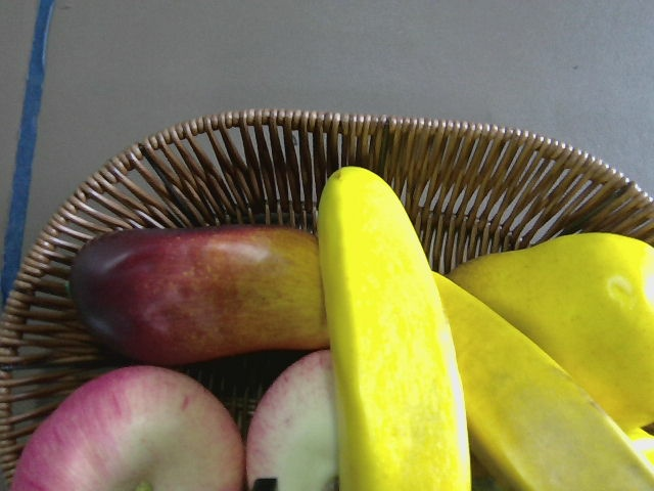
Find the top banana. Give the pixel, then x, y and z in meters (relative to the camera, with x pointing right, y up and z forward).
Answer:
(387,338), at (0.018, -0.028, 0.142)

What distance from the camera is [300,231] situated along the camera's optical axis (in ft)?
0.66

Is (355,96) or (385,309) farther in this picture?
(355,96)

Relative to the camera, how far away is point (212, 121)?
20.5 cm

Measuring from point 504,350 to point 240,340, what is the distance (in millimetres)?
98

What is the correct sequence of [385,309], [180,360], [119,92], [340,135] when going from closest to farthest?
[385,309], [180,360], [340,135], [119,92]

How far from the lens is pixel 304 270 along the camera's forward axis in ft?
0.61

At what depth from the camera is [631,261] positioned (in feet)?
0.56

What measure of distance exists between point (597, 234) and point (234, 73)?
0.632 feet

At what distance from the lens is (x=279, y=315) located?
0.19 metres

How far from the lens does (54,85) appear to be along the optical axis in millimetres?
257

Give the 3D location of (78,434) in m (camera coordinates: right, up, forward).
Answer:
(-0.084, -0.064, 0.158)

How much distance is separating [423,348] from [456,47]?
181mm

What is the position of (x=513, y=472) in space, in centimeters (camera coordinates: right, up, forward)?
(5.7, -7.0, 14.5)

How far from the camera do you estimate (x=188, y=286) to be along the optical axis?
0.596ft

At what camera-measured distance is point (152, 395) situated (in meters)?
0.17

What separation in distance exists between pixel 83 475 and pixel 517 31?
0.28m

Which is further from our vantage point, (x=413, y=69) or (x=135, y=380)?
(x=413, y=69)
